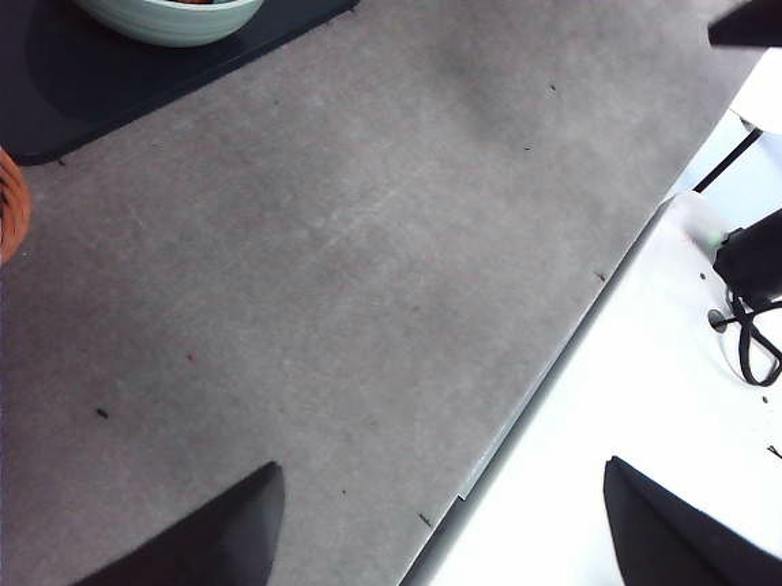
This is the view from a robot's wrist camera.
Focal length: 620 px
sensor-to-bowl at (168, 23) distance: 29.0 cm.
the wicker basket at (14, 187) forward offset from the jaw tips along the gripper's pointing direction: 12.1 cm.
left-right and up-down from the gripper's centerline to the wicker basket: Left by 15.6 cm, up by 4.0 cm.
